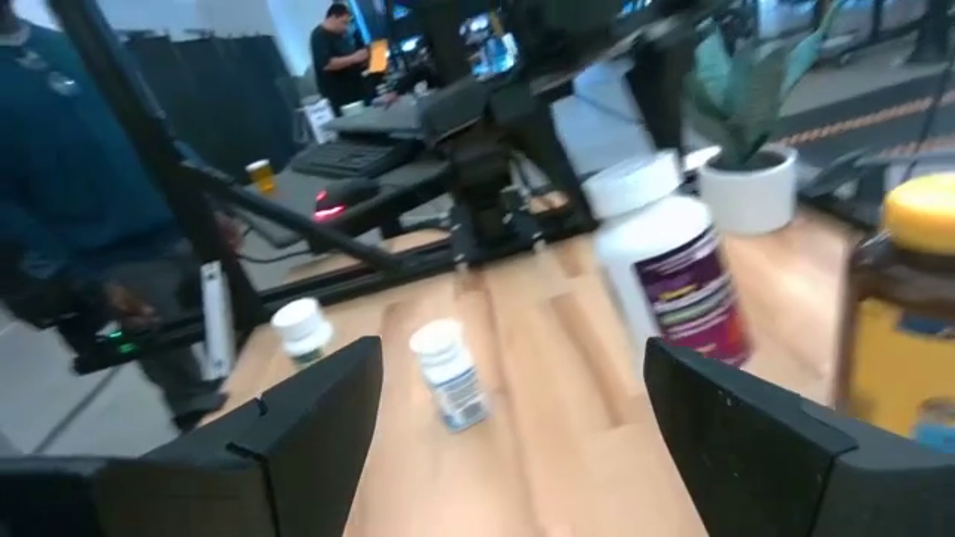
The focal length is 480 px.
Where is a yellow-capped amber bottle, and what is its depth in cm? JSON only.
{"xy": [897, 351], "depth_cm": 20.5}
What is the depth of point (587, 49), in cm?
24.3
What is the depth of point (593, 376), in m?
0.420
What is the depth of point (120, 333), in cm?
70.8
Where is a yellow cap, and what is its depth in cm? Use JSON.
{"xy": [919, 200], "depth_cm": 19.9}
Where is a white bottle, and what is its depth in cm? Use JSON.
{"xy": [654, 237], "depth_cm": 24.2}
